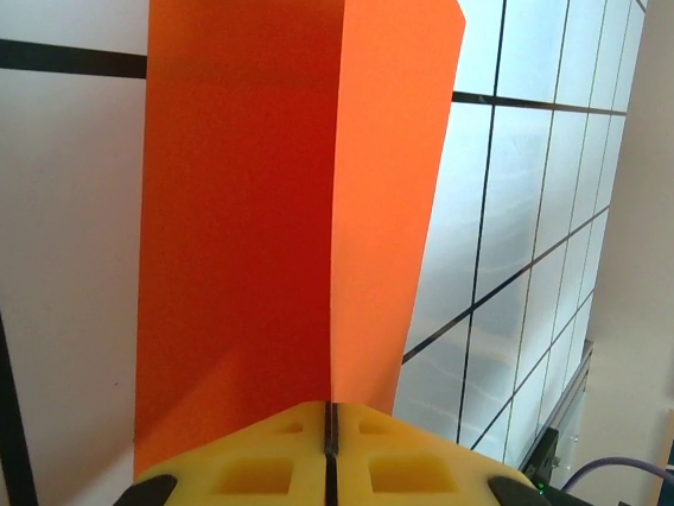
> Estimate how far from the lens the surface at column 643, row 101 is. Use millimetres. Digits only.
540
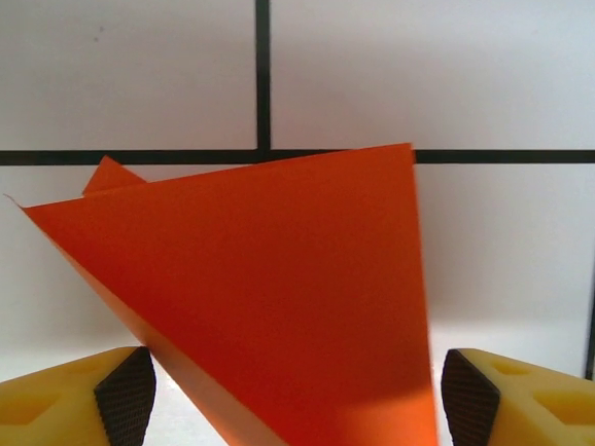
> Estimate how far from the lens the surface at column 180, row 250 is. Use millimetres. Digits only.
98
